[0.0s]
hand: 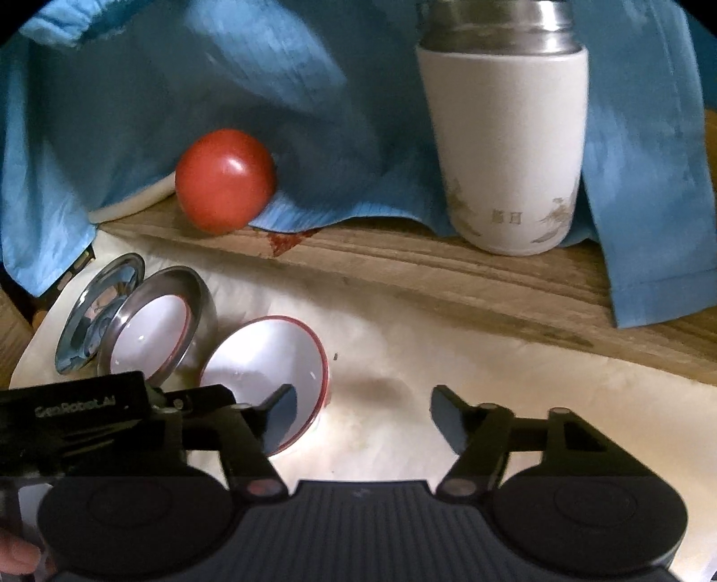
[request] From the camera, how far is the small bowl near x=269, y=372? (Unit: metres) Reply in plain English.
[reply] Approximately 0.19 meters.
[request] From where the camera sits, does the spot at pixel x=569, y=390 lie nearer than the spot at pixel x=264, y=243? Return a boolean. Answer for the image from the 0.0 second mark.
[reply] true
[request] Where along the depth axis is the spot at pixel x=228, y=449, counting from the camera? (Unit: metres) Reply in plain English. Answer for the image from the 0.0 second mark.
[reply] Its depth is about 0.07 meters.
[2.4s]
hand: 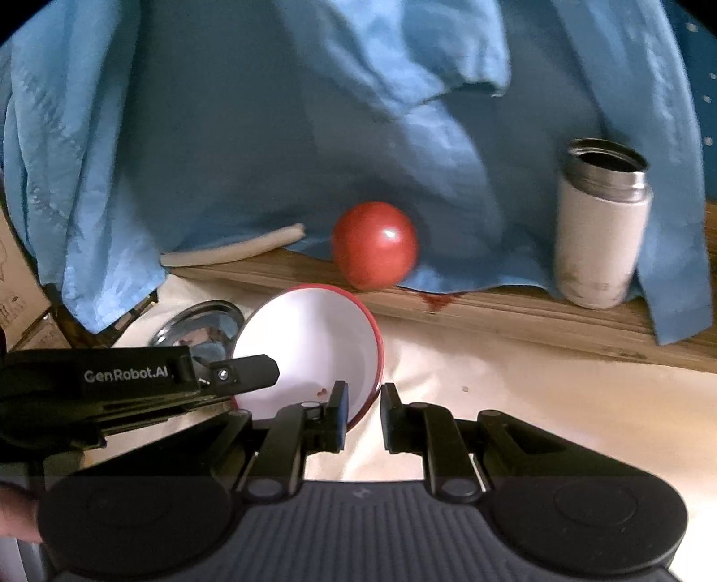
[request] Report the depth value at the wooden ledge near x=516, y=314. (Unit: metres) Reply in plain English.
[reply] Looks like 0.22 meters.
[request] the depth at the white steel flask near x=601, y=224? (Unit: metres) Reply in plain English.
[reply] It's about 0.16 meters away.
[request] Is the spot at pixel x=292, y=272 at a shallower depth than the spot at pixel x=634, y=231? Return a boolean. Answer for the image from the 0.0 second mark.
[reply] false
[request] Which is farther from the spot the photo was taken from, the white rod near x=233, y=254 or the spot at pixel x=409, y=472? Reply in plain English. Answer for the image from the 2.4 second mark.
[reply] I think the white rod near x=233, y=254.
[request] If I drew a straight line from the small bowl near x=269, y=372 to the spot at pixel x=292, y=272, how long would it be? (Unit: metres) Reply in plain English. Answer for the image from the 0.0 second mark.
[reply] 0.06 meters
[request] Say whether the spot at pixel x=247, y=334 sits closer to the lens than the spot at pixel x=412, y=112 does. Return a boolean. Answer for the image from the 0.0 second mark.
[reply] false
